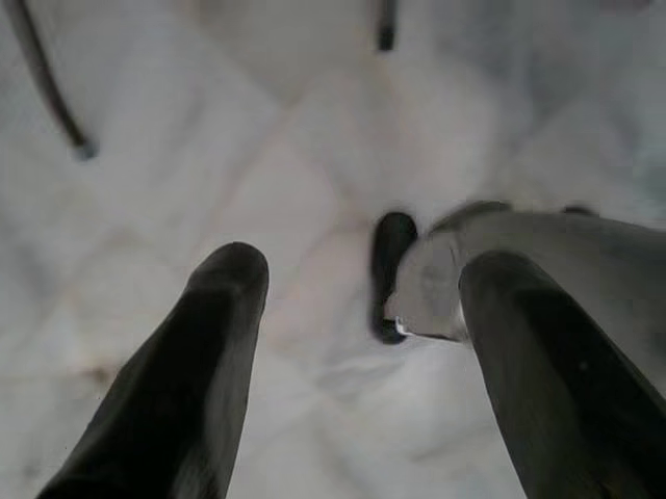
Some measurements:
[request] The point at [176, 199] — depth?
[reply] 60.1 centimeters
[request] Say whether the point at [380, 156] is located less than 40 centimeters from the camera that shot this.
[reply] Nope
[request] Range to the point at [394, 16]?
[reply] 54.1 centimeters
[request] I wonder if the point at [354, 425] is further away from the camera than the point at [375, 46].
[reply] Yep
[request] the depth at the point at [143, 226]?
[reply] 60.7 centimeters
[request] Determine the distance from the point at [176, 199] to the point at [375, 46].
[reply] 34.8 centimeters
[request] How far is the point at [502, 168] from where the picture was taken?
[reply] 60.2 centimeters
